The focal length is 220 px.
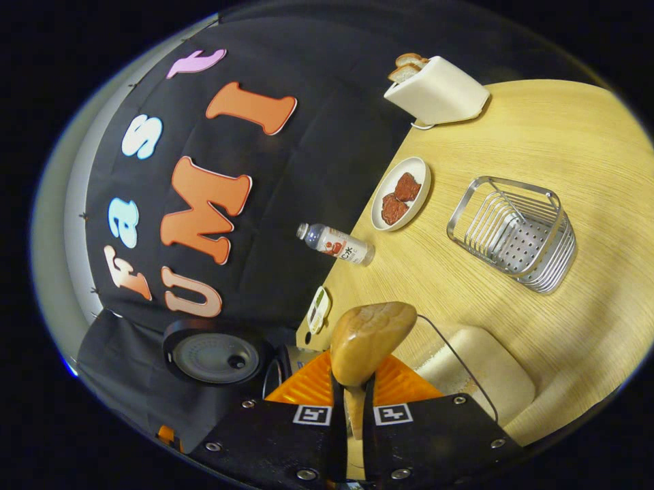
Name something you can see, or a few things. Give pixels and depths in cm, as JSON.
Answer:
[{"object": "rice cooker", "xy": [212, 353], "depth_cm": 35.2}, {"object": "wooden spoon", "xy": [370, 334], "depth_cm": 8.0}]

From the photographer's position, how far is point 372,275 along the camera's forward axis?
0.509 meters

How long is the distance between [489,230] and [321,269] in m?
0.647

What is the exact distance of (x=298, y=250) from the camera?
2.534 ft

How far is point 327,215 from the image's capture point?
0.727 meters

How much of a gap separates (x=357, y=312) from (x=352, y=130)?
26.74 inches

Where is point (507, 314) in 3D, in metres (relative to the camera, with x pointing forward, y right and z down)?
(0.168, 0.197, 0.088)

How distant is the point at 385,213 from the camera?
0.513m

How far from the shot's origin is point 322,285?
0.843 m

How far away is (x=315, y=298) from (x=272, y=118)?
728mm

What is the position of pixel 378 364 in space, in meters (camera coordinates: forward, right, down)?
(0.085, 0.022, 0.063)

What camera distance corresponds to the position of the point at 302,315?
909 mm

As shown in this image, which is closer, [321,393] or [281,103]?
[321,393]

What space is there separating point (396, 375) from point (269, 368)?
0.391 meters

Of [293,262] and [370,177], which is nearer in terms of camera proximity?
[370,177]

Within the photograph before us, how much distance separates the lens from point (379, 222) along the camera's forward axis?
523 mm

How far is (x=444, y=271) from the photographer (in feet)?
0.977

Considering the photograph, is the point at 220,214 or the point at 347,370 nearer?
the point at 347,370
